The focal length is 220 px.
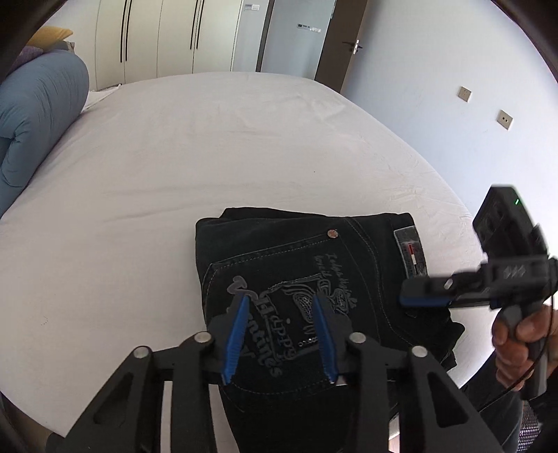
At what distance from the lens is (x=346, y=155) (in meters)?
0.436

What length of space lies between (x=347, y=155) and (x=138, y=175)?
422mm

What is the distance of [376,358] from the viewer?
0.065 m

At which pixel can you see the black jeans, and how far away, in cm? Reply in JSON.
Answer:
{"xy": [307, 279], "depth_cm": 19.5}

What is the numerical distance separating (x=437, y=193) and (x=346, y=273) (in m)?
0.422

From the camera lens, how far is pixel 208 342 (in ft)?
0.251

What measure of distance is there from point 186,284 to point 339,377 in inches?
7.22

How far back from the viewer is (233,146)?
1.250ft

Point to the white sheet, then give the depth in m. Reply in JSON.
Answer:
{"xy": [209, 146], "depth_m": 0.370}

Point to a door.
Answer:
[335,42]

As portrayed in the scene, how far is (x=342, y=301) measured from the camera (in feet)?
0.632

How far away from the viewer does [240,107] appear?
52.7cm

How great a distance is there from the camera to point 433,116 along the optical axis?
1012mm

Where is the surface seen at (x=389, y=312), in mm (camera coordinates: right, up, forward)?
(118, -78, 193)

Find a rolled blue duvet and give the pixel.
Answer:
[31, 118]

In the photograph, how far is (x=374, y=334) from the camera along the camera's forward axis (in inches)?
7.00

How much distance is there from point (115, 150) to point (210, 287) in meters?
0.406

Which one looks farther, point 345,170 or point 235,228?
point 345,170

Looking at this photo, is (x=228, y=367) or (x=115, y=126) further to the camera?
(x=115, y=126)

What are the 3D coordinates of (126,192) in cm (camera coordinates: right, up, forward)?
(-23.6, 7.1, 26.9)

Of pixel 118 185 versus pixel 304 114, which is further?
pixel 304 114
